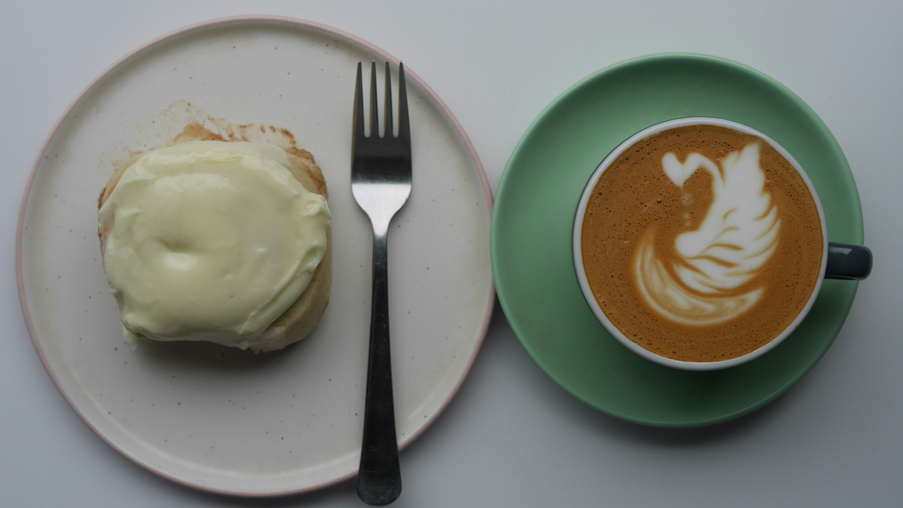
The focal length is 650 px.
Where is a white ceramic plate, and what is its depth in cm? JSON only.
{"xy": [312, 374], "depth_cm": 29.8}
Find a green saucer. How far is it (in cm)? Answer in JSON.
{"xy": [551, 226], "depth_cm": 28.2}
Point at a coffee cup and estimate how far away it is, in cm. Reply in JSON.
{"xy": [705, 245], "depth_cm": 24.1}
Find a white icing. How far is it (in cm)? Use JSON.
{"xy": [210, 242], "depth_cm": 26.1}
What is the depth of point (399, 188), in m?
0.299
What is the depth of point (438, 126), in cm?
29.9
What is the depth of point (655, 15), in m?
0.317
